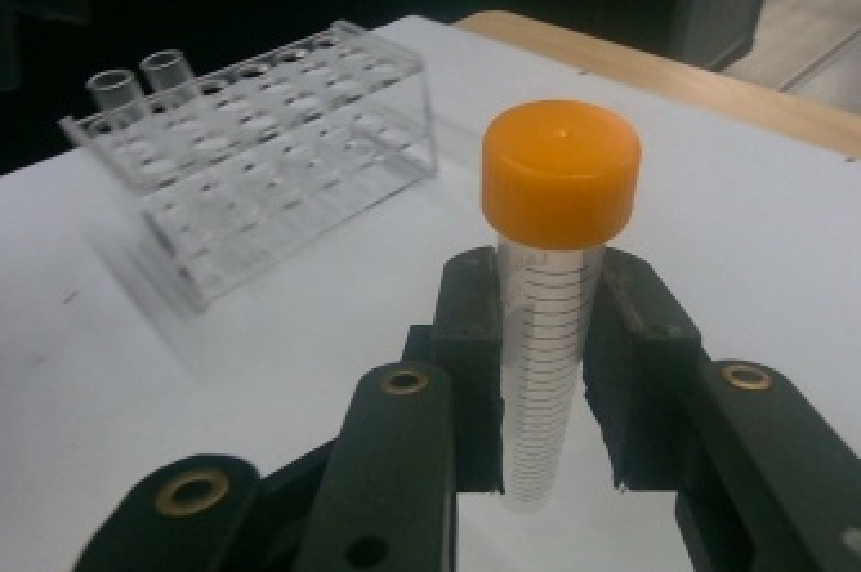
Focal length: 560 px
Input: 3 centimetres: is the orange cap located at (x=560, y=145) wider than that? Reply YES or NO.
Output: NO
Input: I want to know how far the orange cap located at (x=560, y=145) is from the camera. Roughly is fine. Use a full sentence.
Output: Relative to the camera, the orange cap located at (x=560, y=145) sits at a depth of 6 centimetres.
